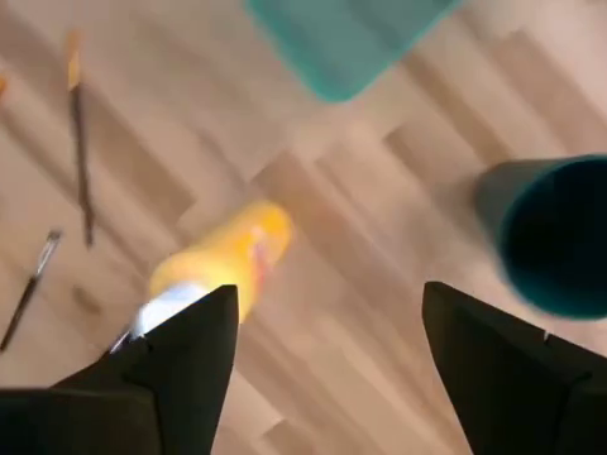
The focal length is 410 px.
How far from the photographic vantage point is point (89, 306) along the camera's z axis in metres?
0.370

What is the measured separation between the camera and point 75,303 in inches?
14.64

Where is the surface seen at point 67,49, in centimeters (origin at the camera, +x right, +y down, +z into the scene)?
(-18.3, -13.8, 31.2)

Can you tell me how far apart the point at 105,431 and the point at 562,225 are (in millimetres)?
302

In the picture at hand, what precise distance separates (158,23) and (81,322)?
0.271 meters

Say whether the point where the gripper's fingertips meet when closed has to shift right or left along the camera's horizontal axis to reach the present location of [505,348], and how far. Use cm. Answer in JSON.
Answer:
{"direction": "right", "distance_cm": 2.6}

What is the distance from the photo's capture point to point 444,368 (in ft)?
0.310

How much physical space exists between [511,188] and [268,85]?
179mm

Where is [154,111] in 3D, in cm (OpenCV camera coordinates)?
(-11.5, -9.0, 31.5)

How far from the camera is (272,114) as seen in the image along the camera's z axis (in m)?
0.302

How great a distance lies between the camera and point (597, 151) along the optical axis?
27.6 centimetres

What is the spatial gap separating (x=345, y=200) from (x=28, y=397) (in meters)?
0.284

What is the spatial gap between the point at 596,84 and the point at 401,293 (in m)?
0.193

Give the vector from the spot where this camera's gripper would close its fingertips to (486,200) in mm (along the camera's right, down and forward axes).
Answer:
(105, -35, 147)

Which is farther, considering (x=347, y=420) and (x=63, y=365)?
(x=63, y=365)

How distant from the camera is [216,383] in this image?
0.282 ft

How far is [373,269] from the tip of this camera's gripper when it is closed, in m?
0.217

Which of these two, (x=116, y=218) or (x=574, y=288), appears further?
(x=116, y=218)

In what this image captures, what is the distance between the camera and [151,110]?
0.315 meters

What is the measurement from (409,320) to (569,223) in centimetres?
13.3

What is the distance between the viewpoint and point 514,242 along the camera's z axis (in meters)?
0.287

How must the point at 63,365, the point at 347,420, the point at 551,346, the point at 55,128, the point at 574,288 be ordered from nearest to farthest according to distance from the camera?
1. the point at 551,346
2. the point at 574,288
3. the point at 55,128
4. the point at 347,420
5. the point at 63,365

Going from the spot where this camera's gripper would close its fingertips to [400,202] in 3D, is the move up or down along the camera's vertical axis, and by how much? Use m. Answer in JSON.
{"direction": "up", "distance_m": 0.037}

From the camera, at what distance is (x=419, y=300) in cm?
32.2

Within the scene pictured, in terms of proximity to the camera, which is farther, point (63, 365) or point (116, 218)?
point (63, 365)

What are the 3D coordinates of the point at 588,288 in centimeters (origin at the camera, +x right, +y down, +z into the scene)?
(15.0, 3.2, 21.5)

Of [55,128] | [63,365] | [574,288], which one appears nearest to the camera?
[574,288]
